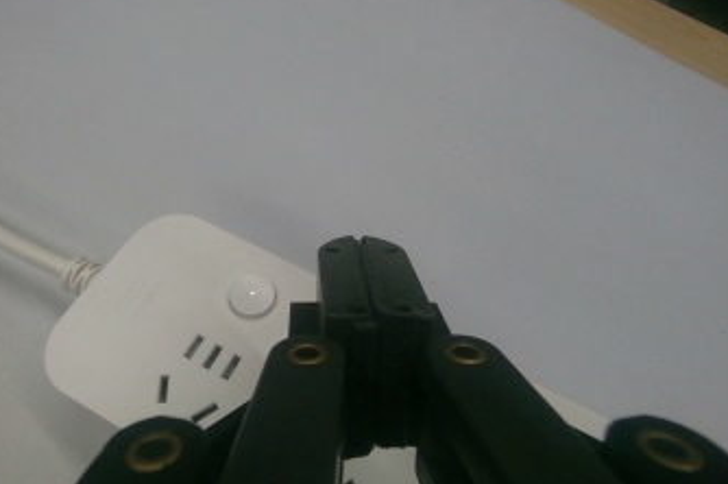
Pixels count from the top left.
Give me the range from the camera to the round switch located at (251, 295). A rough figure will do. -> Approx. 6 inches.
